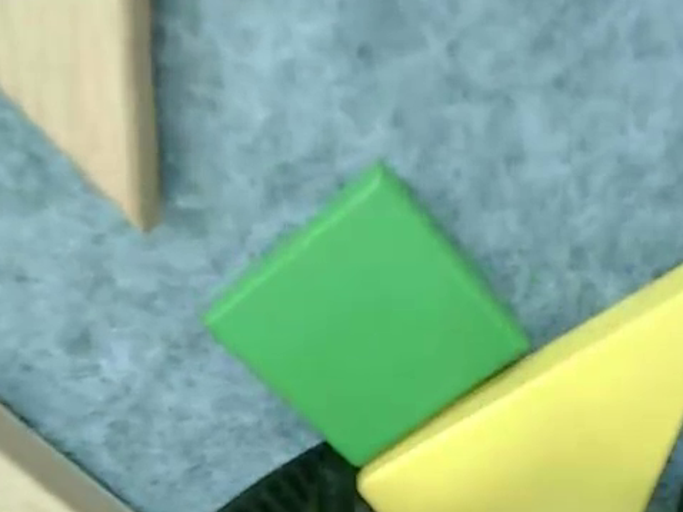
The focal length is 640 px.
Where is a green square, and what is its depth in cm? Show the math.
Location: (362, 313)
Edges: (291, 237), (436, 413)
Size in pixels = sqrt((436 - 291)**2 + (413 - 237)**2) = 228 px
Real size ~ 3.4 cm
Depth = focal length * real size / size in pixels = 640 * 3.4 / 228 = 9.5 cm
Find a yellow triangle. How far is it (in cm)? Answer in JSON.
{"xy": [547, 451], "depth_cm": 10.0}
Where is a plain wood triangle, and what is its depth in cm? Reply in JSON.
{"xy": [63, 79], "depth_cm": 8.0}
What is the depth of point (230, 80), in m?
0.089
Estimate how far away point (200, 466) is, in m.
0.115
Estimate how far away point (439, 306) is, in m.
0.092
